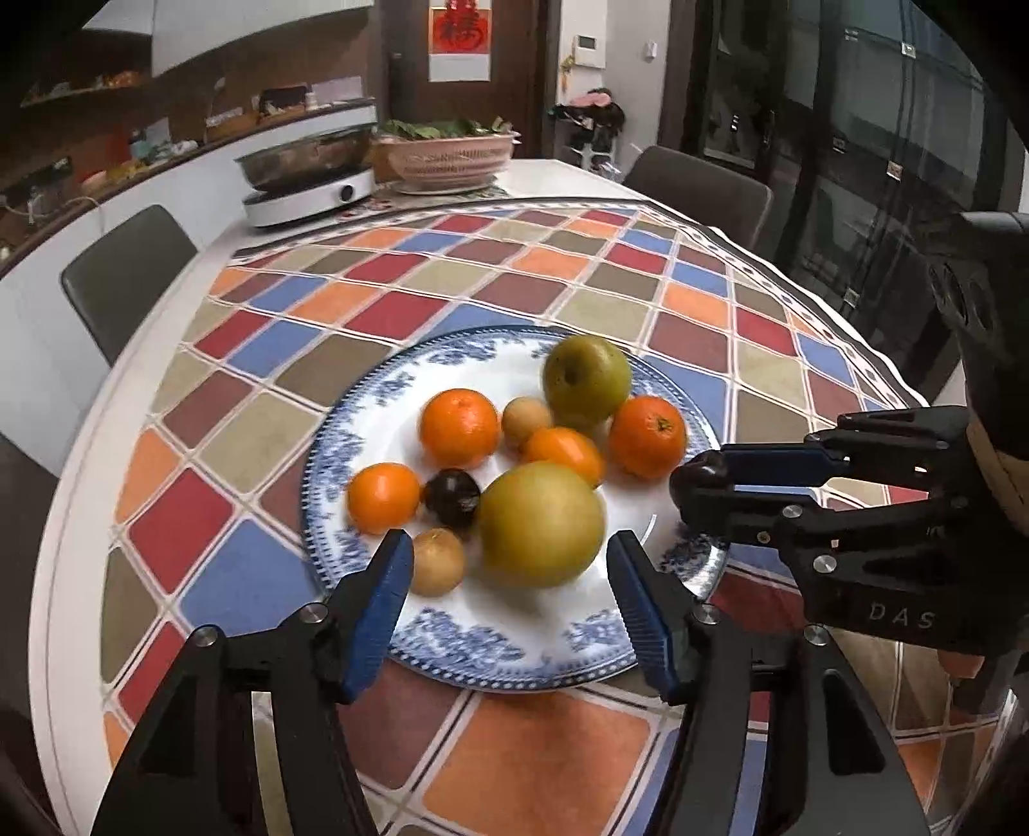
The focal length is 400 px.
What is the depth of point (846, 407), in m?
0.249
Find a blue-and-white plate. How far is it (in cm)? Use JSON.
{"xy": [483, 636], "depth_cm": 13.5}
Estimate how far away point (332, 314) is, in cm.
30.4
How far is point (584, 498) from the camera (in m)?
0.135
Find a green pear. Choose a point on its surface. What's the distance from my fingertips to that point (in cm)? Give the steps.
Where the fingertips would meet: pixel (509, 540), depth ≈ 13.1 cm
Green pear: pixel (587, 375), depth ≈ 19.1 cm
Ahead = object depth − fingertip depth = 19.1 − 13.1 = 6.0 cm
Right of the fingertips ≈ 3.8 cm
Down from the fingertips ≈ -6.5 cm
Straight-line distance = √(ahead² + right² + down²) = √(6.0² + 3.8² + (-6.5)²) = 9.6 cm
